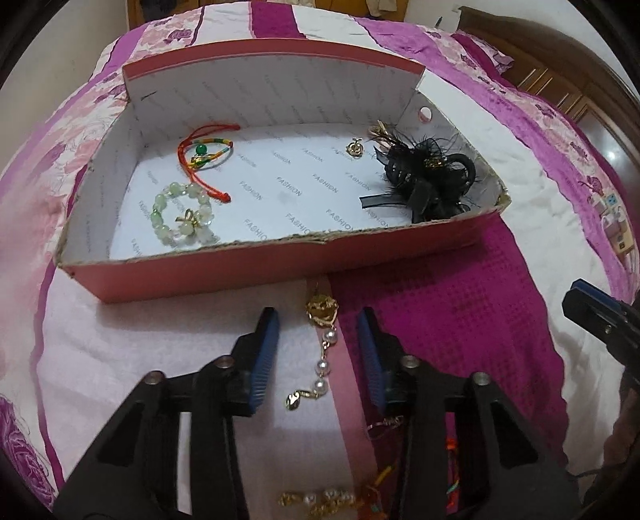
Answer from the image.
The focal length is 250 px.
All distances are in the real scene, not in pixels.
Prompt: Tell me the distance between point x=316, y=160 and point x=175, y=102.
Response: It comes to 0.135 metres.

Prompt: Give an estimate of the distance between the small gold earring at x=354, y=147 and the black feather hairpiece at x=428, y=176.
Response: Close to 0.076 metres.

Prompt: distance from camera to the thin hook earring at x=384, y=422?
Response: Estimated at 0.093 metres.

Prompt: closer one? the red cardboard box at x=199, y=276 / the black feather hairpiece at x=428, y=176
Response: The red cardboard box is nearer.

